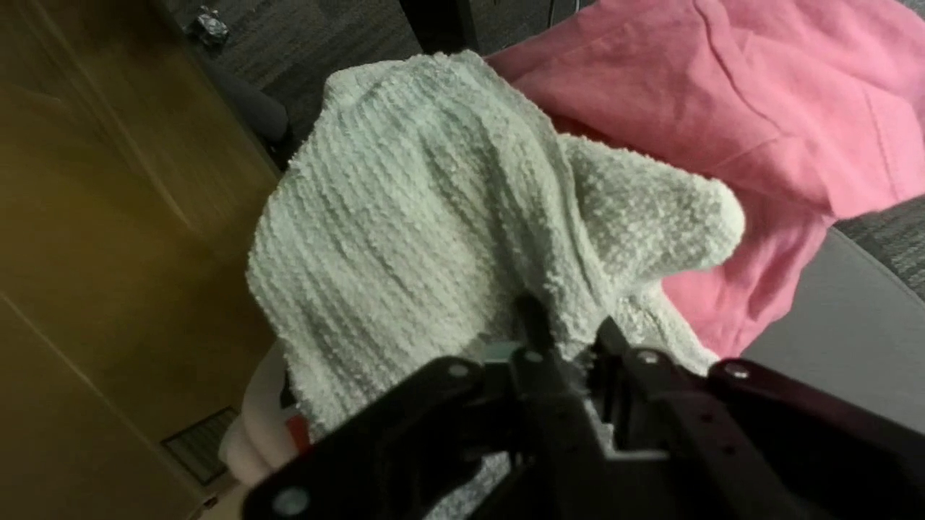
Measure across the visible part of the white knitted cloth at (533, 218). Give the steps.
Physical size ≈ 14.5 cm
Endpoints: (249, 267), (724, 186)
Size in pixels = √((724 − 249)² + (267 − 186)²) = 482 px
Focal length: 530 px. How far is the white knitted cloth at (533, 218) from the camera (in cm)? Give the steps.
Depth = focal length × physical size ÷ size in pixels = 530 × 14.5 ÷ 482 = 15.9 cm
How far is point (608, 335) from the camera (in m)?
0.144
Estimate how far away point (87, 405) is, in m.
0.303
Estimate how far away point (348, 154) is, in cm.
17.3
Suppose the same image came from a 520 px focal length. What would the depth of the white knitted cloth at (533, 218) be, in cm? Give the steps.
Depth = focal length × physical size ÷ size in pixels = 520 × 14.5 ÷ 482 = 15.6 cm
